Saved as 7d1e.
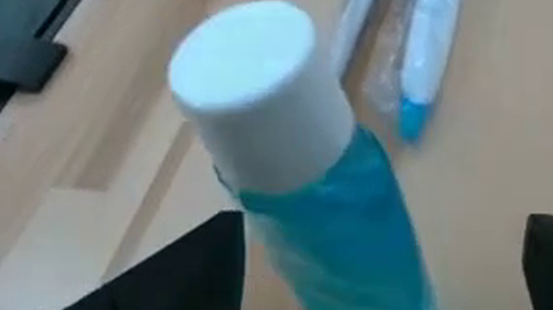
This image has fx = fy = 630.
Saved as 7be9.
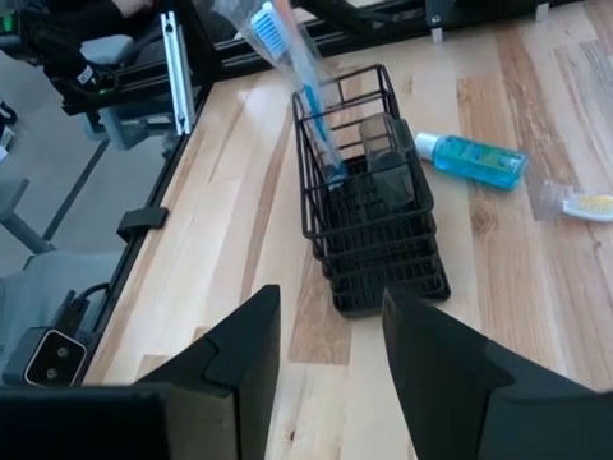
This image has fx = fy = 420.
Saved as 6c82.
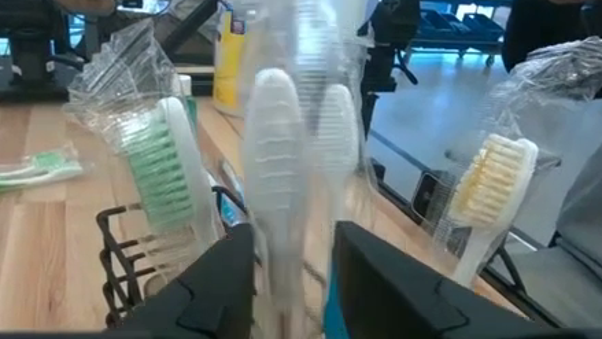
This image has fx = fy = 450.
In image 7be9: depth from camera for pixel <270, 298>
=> 9.5cm
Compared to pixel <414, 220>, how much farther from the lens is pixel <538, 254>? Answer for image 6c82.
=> 34.5cm
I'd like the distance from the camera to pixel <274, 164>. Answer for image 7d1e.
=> 8.4cm
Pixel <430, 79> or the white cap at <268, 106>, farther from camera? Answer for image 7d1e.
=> pixel <430, 79>
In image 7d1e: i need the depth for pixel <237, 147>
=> 8.2cm
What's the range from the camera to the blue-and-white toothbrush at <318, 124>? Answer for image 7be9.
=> 31.4cm
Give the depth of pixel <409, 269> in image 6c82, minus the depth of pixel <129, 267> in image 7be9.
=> -33.4cm
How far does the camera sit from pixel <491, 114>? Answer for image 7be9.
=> 39.0cm
